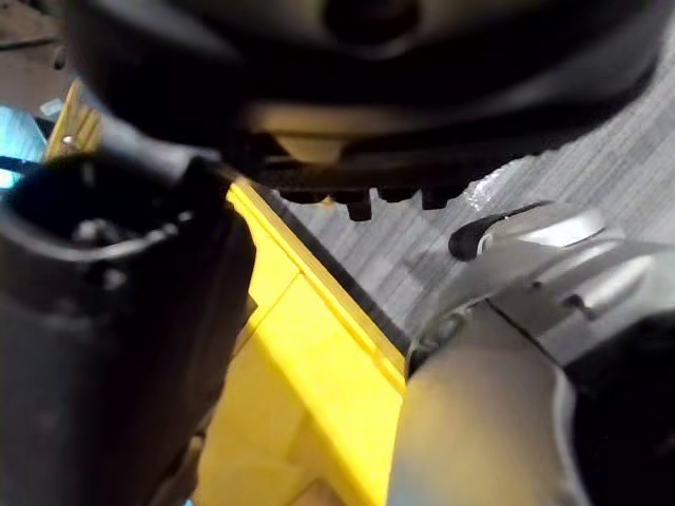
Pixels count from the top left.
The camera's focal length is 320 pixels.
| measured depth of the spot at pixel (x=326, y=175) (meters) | 0.066 |
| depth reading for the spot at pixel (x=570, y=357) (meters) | 0.093 |
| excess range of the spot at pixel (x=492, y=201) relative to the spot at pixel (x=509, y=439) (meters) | 0.495 |
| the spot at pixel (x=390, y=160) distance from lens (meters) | 0.063 |
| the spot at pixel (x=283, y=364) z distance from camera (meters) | 0.519 |
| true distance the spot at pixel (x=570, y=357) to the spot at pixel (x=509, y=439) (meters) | 0.030 |
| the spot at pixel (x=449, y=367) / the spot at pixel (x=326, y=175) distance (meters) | 0.092 |
